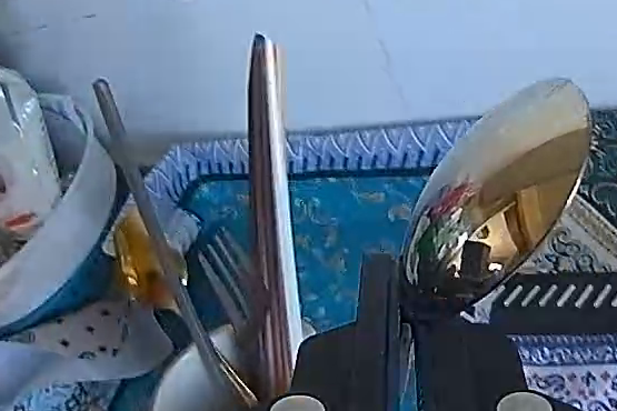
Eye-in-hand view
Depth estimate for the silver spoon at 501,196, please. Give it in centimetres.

about 10.9 cm

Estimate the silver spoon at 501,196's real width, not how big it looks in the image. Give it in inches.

about 0.8 in

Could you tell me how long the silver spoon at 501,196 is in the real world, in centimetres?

about 4.2 cm

